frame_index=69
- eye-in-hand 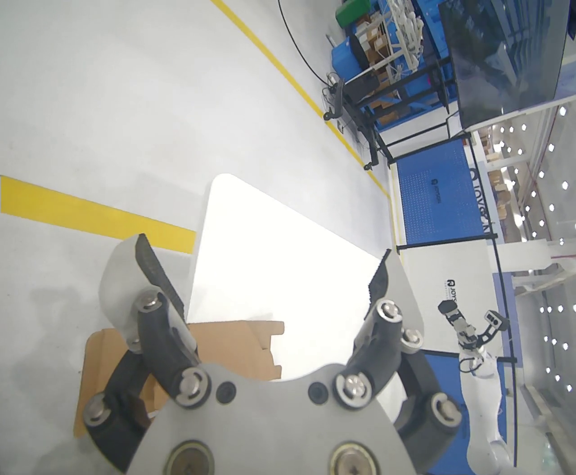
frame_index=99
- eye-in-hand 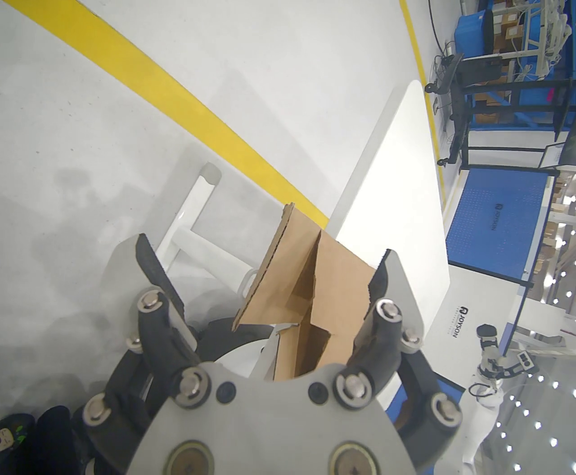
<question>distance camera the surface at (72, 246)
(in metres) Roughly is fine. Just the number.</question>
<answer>0.5</answer>
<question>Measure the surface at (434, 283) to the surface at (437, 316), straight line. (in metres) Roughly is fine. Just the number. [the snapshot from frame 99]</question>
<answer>2.8</answer>
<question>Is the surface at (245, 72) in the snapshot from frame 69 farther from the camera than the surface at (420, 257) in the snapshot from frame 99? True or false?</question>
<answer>True</answer>
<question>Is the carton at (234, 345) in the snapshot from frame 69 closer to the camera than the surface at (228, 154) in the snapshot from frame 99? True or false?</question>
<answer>True</answer>
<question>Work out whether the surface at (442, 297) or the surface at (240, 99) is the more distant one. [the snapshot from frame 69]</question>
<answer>surface at (442, 297)</answer>
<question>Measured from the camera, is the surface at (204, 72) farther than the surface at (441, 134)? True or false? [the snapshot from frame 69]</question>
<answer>False</answer>
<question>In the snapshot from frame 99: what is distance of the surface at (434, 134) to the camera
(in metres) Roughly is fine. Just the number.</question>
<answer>2.1</answer>
